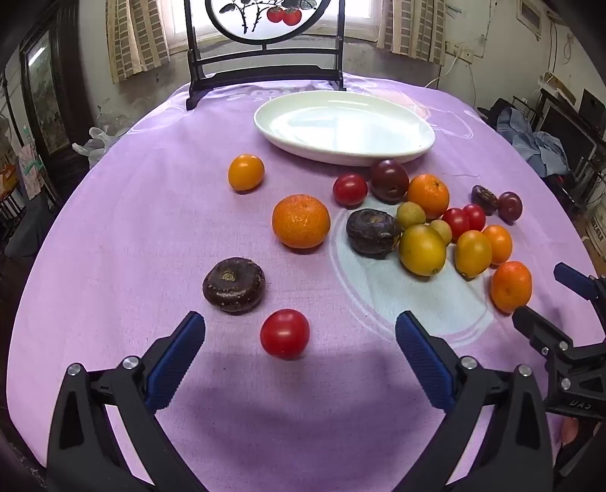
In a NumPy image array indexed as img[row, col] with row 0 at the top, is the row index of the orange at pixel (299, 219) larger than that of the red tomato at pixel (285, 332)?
no
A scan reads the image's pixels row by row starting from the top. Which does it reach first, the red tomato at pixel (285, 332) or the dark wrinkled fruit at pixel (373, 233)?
the dark wrinkled fruit
